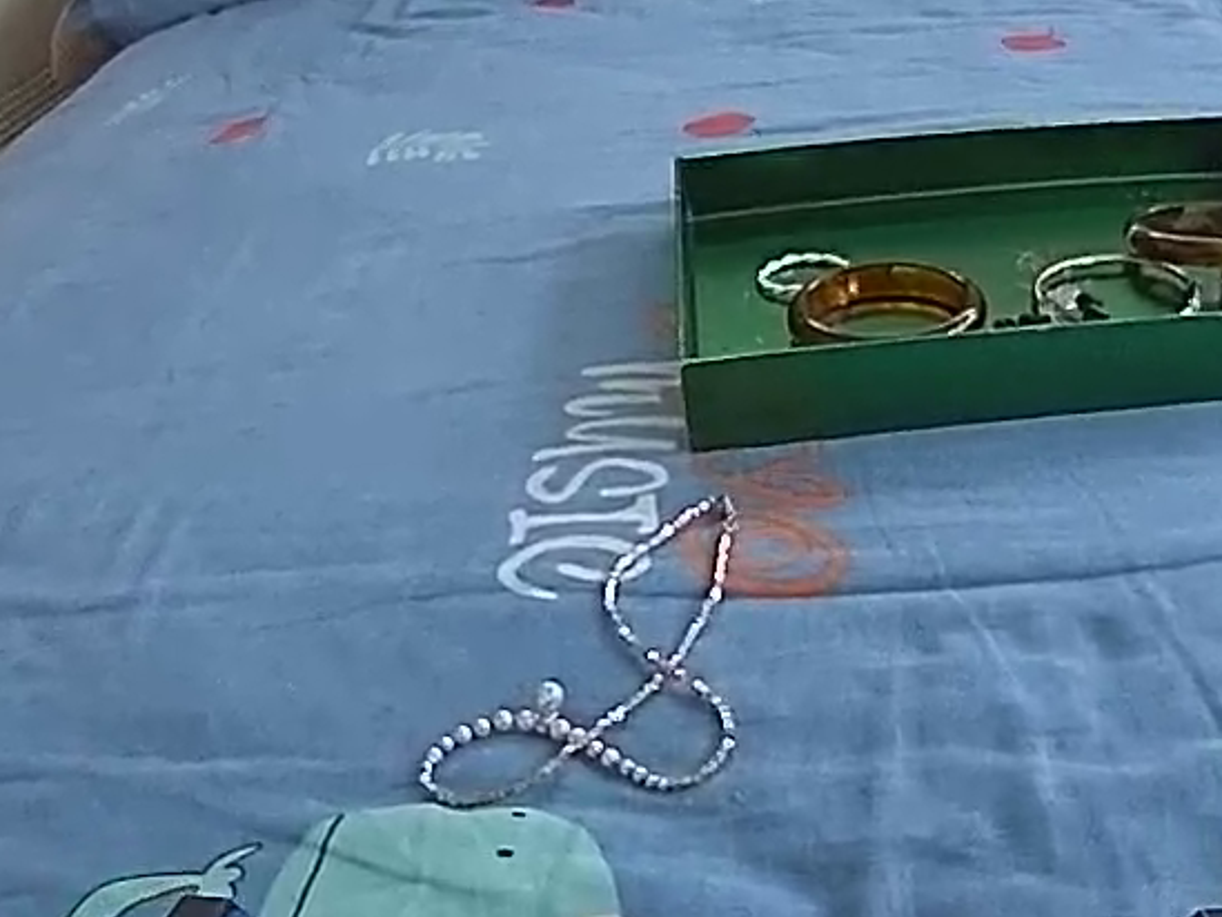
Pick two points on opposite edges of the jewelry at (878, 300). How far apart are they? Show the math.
Actual span: about 7.5 cm
Edge pixels: (790, 308), (979, 292)
Apparent span = sqrt((979 - 790)^2 + (308 - 292)^2) = 190 px
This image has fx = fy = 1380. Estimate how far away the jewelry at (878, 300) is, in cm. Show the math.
Depth = focal length * actual span / apparent span = 1380 * 7.5 / 190 = 54.5 cm
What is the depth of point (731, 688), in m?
0.38
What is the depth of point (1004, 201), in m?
0.63
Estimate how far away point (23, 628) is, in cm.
44.8
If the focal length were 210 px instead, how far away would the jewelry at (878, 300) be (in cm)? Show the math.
Depth = focal length * actual span / apparent span = 210 * 7.5 / 190 = 8.3 cm
